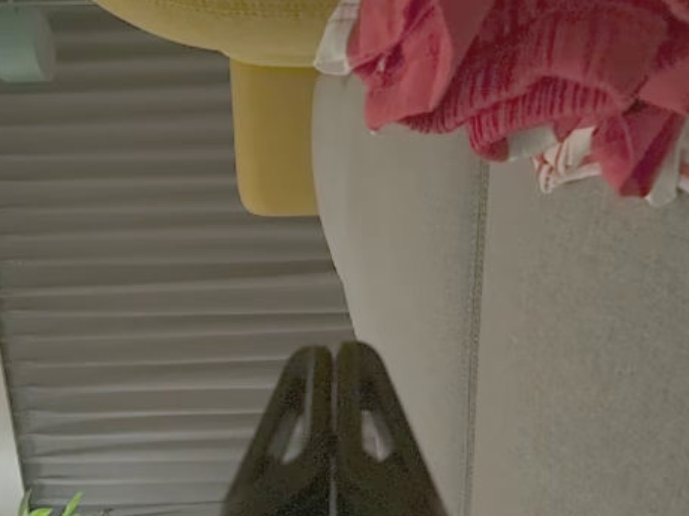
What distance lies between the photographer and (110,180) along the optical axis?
3884 millimetres

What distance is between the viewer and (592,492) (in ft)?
0.865

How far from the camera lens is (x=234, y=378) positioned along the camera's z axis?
13.800 ft

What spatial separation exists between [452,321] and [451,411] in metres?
0.085

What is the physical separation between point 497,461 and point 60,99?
3827 millimetres

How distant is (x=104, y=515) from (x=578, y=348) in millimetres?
4619

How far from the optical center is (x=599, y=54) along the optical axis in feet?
0.486

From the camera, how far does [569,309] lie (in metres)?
0.282

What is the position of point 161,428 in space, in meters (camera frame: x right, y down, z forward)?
(-1.073, 1.000, 4.246)

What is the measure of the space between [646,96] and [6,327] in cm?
434.1

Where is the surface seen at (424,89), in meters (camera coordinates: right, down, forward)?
(0.018, -0.039, 0.173)

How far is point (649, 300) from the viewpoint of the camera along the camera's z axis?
0.739 ft

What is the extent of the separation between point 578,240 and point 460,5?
0.163 metres

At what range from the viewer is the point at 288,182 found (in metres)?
3.027

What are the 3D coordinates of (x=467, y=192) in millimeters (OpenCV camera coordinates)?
(103, -54, 627)

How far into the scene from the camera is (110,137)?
12.572ft

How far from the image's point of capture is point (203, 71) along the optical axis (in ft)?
12.370

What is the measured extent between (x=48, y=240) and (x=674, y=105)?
4114 millimetres
